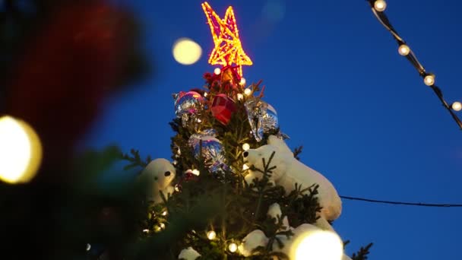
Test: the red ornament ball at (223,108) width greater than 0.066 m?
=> yes
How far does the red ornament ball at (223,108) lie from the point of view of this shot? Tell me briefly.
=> Close to 3.65 m.
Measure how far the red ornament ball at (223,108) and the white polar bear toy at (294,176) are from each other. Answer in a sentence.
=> They're about 0.57 m apart.
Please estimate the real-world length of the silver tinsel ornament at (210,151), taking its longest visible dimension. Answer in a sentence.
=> It's 0.25 m long.
